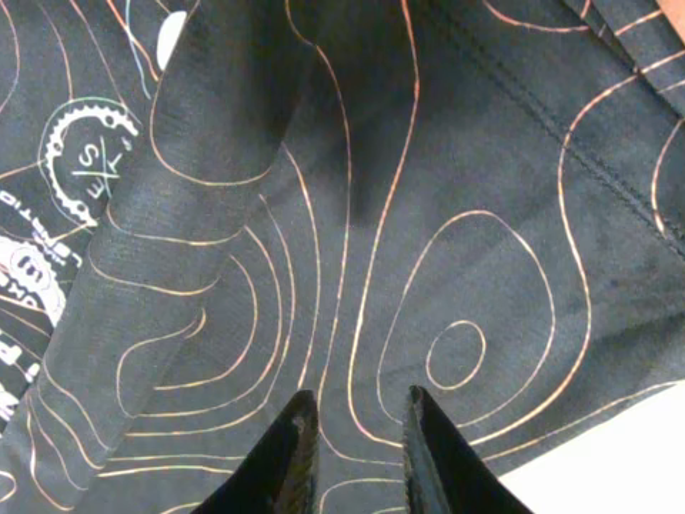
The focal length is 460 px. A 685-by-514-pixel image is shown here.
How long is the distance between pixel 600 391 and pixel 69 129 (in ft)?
0.57

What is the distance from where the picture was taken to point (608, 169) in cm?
10.9

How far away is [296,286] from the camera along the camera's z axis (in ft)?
0.46

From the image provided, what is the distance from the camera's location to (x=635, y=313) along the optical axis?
0.12 m

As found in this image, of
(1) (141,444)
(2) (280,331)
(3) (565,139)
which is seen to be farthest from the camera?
(1) (141,444)

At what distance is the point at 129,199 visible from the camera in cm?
13.8

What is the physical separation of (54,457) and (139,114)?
0.511 feet

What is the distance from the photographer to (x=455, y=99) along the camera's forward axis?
0.11 m

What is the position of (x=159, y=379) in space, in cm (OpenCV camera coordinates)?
(-6.7, 4.5, 17.2)

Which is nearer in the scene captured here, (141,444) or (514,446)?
(514,446)

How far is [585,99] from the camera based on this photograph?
4.07 inches

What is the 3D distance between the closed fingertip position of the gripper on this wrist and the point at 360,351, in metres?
0.05

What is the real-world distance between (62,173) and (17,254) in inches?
1.57

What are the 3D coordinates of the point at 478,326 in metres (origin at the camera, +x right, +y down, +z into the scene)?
(0.040, 0.020, 0.133)

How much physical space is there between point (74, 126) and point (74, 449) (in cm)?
13.4

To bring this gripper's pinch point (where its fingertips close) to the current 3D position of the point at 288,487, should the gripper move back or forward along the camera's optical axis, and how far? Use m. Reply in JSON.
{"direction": "back", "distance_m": 0.029}

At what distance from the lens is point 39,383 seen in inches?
7.20

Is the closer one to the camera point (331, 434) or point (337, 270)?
point (337, 270)

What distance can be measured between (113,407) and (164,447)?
2.6 centimetres

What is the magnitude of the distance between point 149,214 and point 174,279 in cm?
2.2

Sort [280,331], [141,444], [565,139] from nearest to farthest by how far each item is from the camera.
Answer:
[565,139] → [280,331] → [141,444]

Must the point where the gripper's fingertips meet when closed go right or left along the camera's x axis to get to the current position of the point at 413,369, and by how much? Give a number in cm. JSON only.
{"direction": "right", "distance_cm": 1.9}

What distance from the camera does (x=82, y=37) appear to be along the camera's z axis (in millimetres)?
124

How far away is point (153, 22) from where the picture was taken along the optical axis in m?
0.12

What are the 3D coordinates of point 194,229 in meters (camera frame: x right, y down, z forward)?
(-0.043, -0.008, 0.137)

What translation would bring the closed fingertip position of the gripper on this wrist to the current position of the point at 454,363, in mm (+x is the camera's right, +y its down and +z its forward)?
(31, -2, 45)
